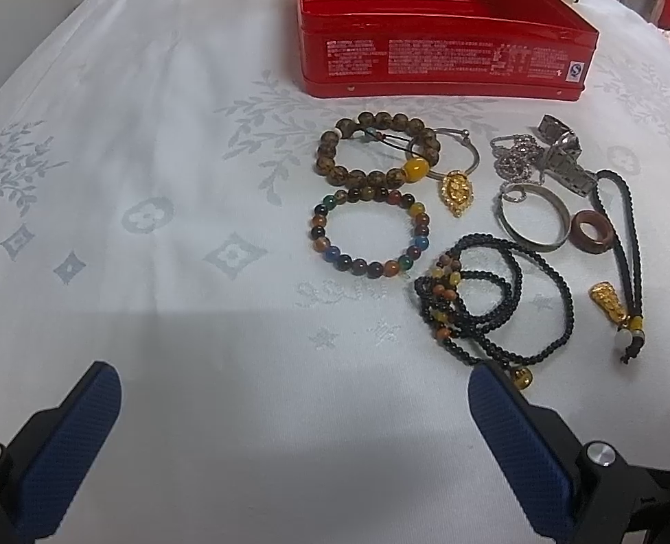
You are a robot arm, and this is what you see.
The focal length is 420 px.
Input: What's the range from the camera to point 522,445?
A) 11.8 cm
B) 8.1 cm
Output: B
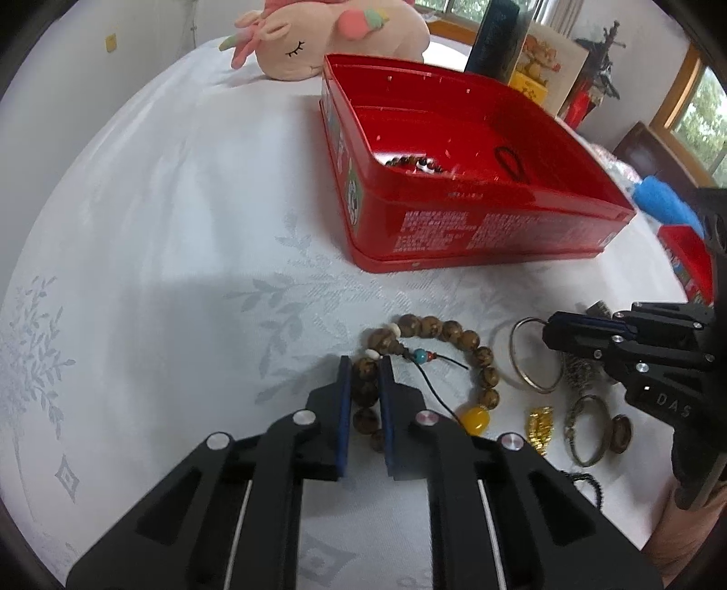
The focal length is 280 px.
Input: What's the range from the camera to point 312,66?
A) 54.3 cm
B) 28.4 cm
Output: B
